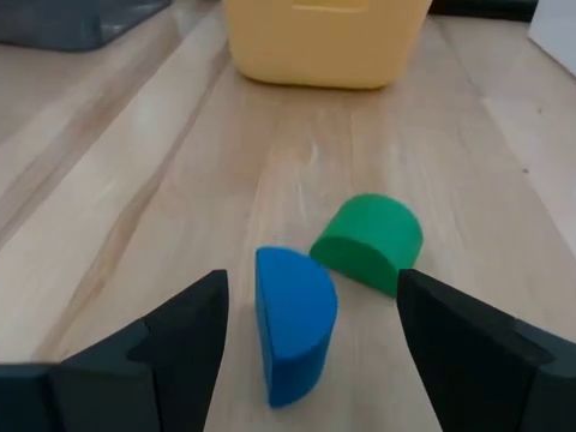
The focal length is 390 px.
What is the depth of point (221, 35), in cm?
34.8
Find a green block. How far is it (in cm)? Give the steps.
Pixel: (366, 246)
Edges: (333, 220), (414, 260)
Size in pixels = sqrt((414 - 333)^2 + (260 - 220)^2) = 90 px
Actual size: about 3.4 cm
Depth = focal length * actual size / size in pixels = 390 * 3.4 / 90 = 14.7 cm
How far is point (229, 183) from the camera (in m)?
0.191
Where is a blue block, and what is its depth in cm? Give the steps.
Pixel: (294, 286)
Edges: (296, 252), (296, 400)
Size in pixels = 400 - 252 = 148 px
Actual size: about 4.2 cm
Depth = focal length * actual size / size in pixels = 390 * 4.2 / 148 = 11.1 cm
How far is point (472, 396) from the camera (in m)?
0.072
